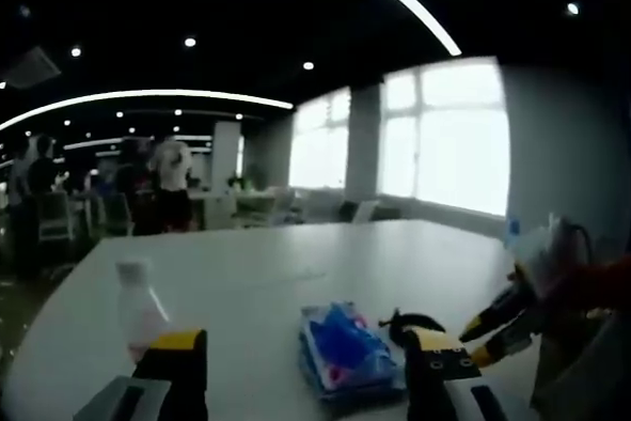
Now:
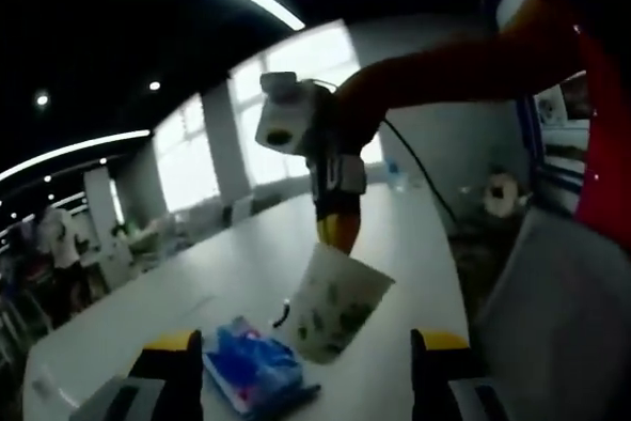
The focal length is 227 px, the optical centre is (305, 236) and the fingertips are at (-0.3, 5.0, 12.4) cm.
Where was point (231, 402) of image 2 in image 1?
[319, 375]
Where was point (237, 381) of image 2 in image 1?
[332, 358]
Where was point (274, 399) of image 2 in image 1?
[364, 387]
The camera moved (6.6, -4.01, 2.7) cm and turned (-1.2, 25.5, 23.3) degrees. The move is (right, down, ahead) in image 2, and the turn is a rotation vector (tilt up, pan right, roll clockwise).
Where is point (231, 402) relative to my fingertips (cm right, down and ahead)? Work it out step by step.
Match in image 1: (319, 375)
Lens distortion: too large to triangulate
Depth ≈ 21.3 cm
Right of the camera ≈ -9.1 cm
Down from the camera ≈ 20.4 cm
Offset = (right, down, depth) − fingertips = (-9.1, 20.4, 21.3) − (-0.3, 5.0, 12.4) = (-8.8, 15.4, 8.9) cm
If I closed now, would that point be between the fingertips? no
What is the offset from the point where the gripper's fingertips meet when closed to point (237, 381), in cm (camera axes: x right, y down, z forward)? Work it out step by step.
Match in image 1: (332, 358)
Lens distortion: too large to triangulate
Depth ≈ 23.6 cm
Right of the camera ≈ -8.6 cm
Down from the camera ≈ 18.5 cm
Offset = (right, down, depth) − fingertips = (-8.6, 18.5, 23.6) − (-0.3, 5.0, 12.4) = (-8.3, 13.5, 11.2) cm
If I closed now, would that point be between the fingertips? no
